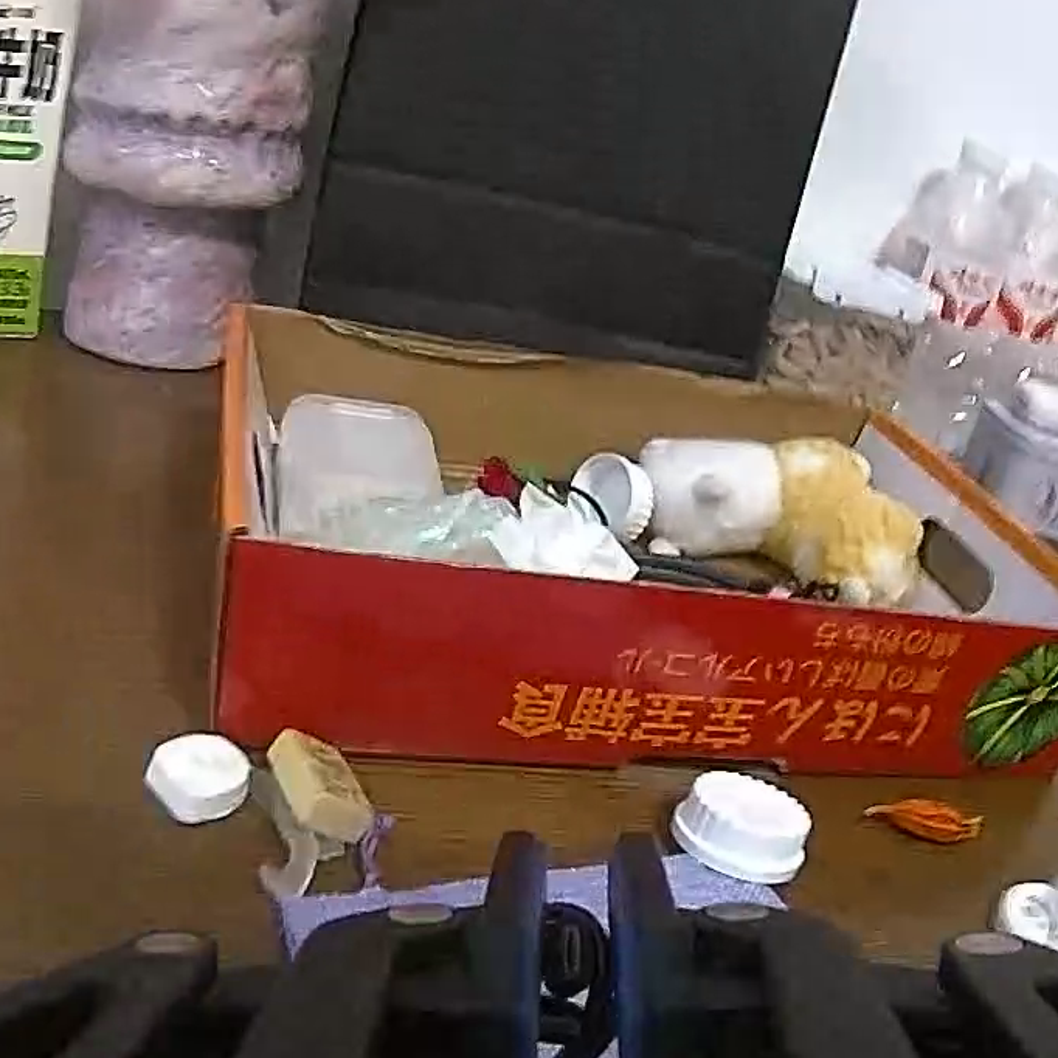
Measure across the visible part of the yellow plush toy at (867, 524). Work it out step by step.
Physical span ~ 6.5 cm
Edges: (779, 514), (920, 531)
Span in pixels = sqrt((920 - 779)**2 + (531 - 514)**2) = 142 px
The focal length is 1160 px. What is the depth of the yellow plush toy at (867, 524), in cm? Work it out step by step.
Depth = focal length * physical span / span in pixels = 1160 * 6.5 / 142 = 53.1 cm
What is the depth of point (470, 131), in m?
0.563
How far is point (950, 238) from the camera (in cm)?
71.9
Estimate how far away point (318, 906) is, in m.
0.275
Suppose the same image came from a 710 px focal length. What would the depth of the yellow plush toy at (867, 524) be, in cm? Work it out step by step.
Depth = focal length * physical span / span in pixels = 710 * 6.5 / 142 = 32.5 cm
